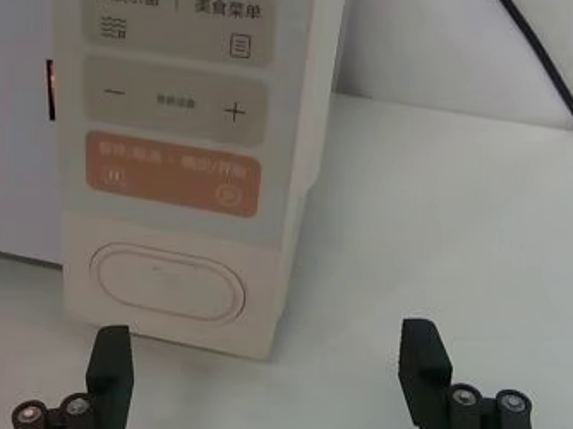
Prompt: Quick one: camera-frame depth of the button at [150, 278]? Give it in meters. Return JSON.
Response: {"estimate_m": 0.237}

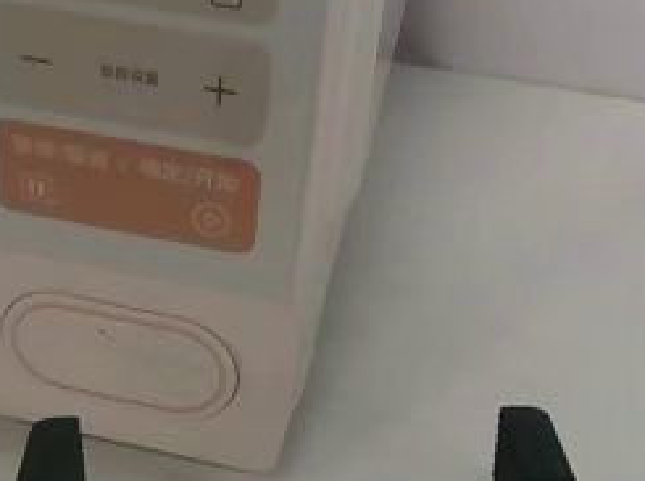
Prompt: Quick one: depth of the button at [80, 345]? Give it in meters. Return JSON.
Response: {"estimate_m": 0.237}

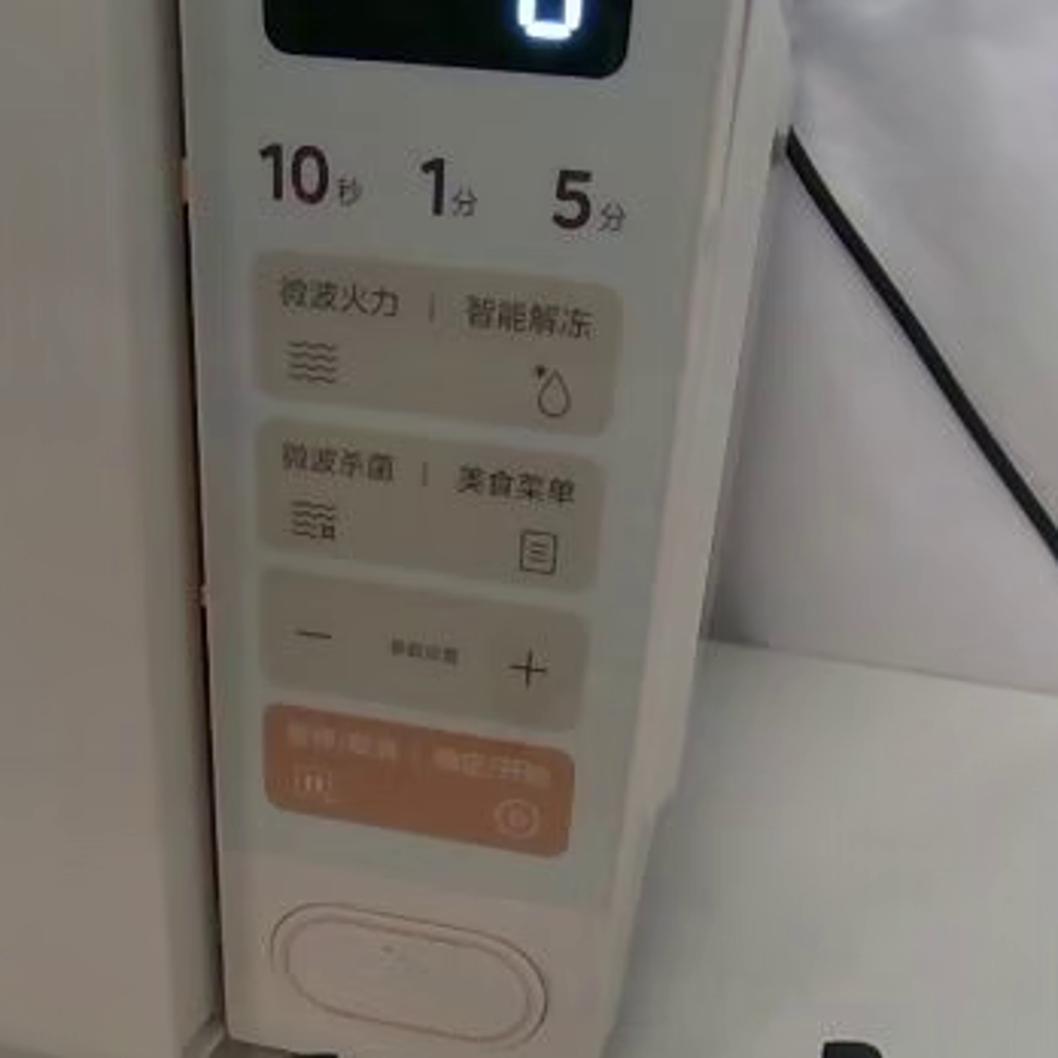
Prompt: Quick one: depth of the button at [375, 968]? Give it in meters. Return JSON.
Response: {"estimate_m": 0.236}

